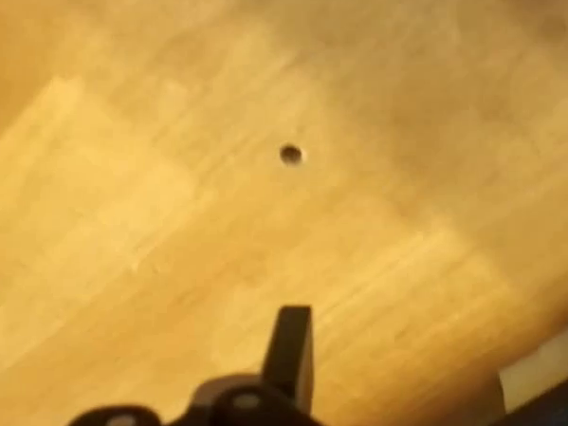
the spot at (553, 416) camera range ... 285 mm
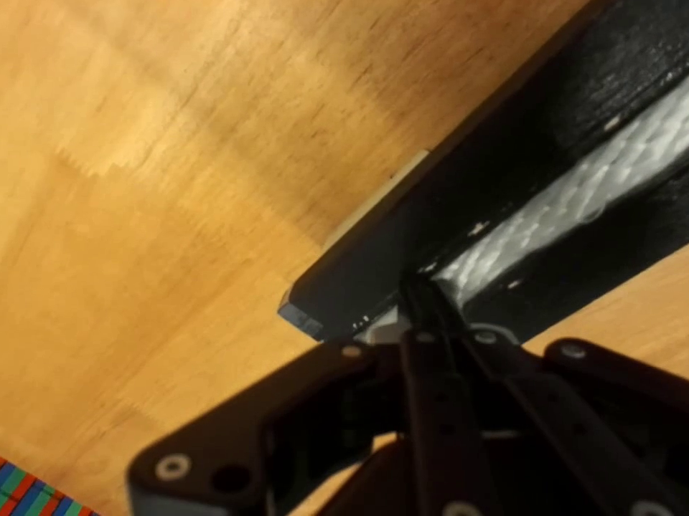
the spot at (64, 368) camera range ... 318 mm
